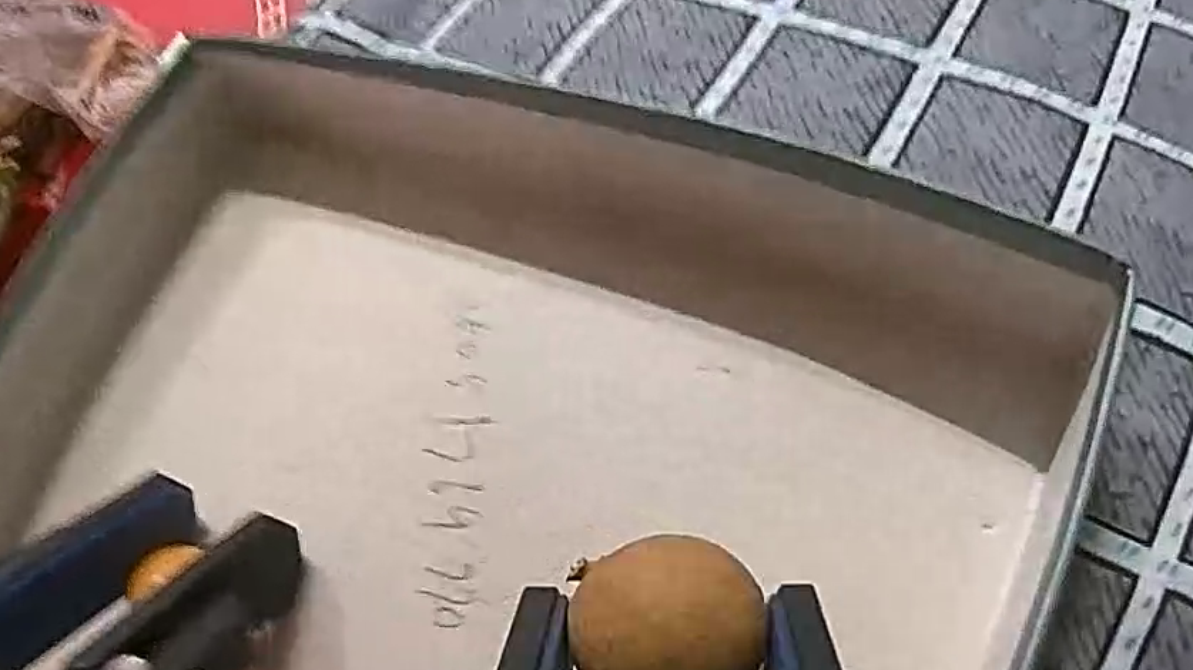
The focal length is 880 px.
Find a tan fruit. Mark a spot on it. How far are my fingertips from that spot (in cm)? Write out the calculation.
Where the fingertips would meet: pixel (669, 640), depth: about 12.9 cm
Tan fruit: pixel (664, 622), depth: about 10.7 cm
Forward = object depth - fingertip depth = 10.7 - 12.9 = -2.2 cm
Right of the fingertips: about -0.1 cm
Down from the fingertips: about -0.9 cm
Straight-line distance = sqrt(forward^2 + right^2 + down^2) = sqrt((-2.2)^2 + (-0.1)^2 + (-0.9)^2) = 2.4 cm
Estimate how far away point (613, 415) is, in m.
0.15
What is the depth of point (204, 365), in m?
0.18
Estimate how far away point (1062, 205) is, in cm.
15.3
